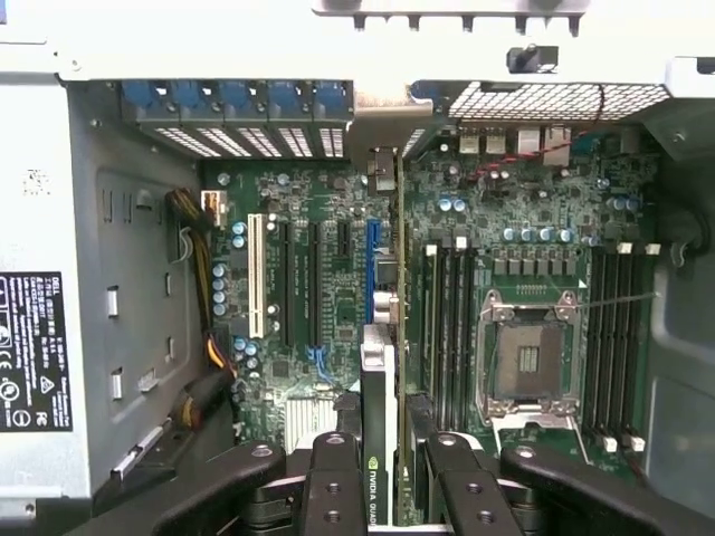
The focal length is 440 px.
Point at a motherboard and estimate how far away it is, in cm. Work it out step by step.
Location: (530, 251)
Edge pixels: (214, 289), (648, 305)
Apparent size = sqrt((648 - 214)**2 + (305 - 289)**2) = 434 px
True size ~ 31.7 cm
Depth = focal length * true size / apparent size = 440 * 31.7 / 434 = 32.1 cm
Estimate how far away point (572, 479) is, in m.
0.09
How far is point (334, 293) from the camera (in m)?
0.32
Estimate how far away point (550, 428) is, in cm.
31.7
